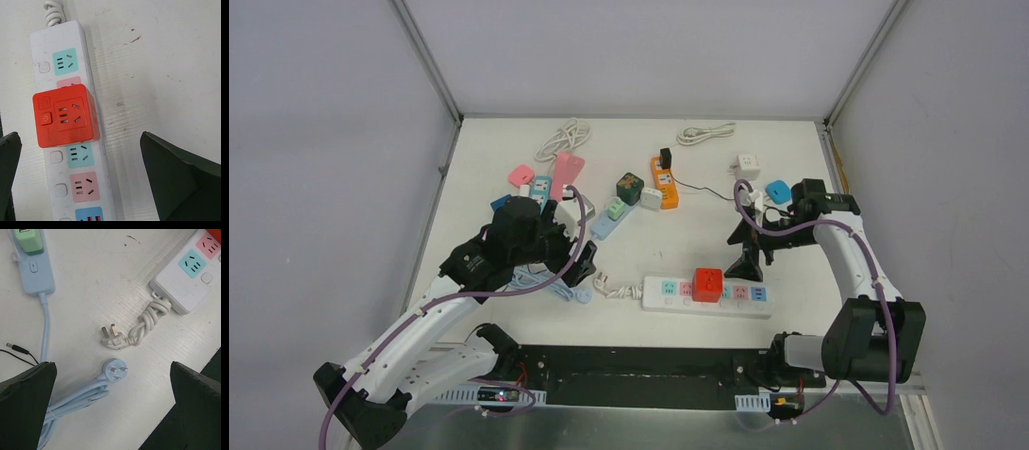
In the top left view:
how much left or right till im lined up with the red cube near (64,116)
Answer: Close to 0.7 in to the left.
